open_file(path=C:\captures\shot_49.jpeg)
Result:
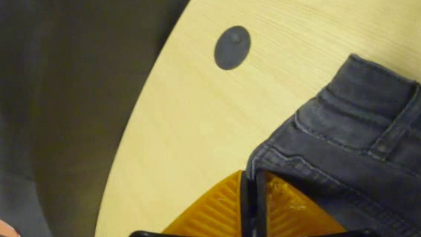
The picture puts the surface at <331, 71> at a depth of seven inches.
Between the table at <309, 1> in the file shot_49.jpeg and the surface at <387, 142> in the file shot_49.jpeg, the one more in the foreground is the surface at <387, 142> in the file shot_49.jpeg.
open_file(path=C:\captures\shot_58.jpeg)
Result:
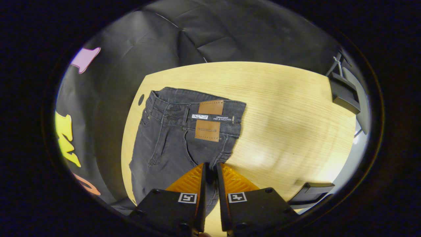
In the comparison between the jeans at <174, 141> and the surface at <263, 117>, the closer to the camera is the surface at <263, 117>.
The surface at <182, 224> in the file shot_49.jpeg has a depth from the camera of four inches.
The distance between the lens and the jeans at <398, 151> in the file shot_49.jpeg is five inches.
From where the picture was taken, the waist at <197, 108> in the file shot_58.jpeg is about seven inches away.
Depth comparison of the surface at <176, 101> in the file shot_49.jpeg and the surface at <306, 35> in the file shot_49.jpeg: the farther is the surface at <176, 101> in the file shot_49.jpeg.
